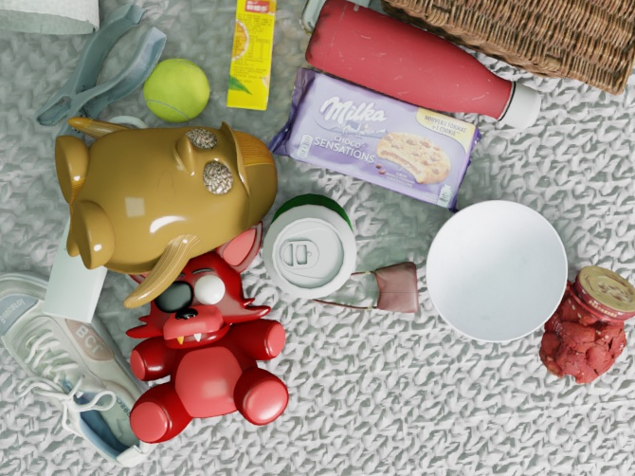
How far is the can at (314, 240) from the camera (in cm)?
86.2
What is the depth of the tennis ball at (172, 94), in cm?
88.4
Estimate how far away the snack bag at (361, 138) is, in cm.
90.5
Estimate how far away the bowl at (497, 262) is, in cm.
90.8
